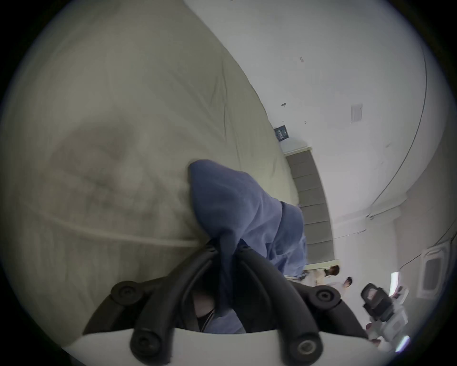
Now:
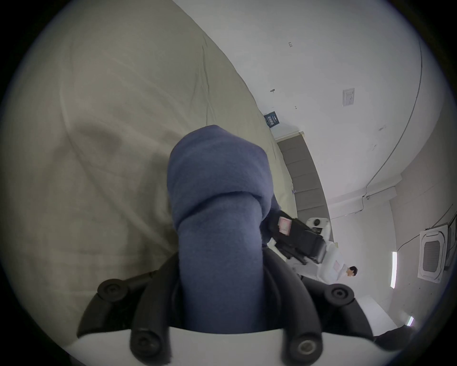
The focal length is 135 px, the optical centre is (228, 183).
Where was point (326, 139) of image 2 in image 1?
[333, 156]
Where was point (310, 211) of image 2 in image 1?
[314, 226]
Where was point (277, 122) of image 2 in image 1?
[286, 136]
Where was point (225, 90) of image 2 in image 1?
[241, 96]
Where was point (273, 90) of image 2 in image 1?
[284, 104]
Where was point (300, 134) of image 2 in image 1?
[308, 149]
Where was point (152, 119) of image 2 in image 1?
[182, 98]
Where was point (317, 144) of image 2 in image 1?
[325, 160]
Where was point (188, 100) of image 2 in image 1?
[210, 93]
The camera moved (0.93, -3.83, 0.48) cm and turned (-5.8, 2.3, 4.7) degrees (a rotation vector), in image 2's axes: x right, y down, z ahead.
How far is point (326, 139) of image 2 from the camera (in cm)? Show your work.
In image 1: (333, 156)
Lens distortion: too large to triangulate
Depth by eye ≈ 143.9 cm
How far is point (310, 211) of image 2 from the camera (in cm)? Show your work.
In image 1: (314, 226)
Lens distortion: too large to triangulate
Depth by eye ≈ 97.7 cm
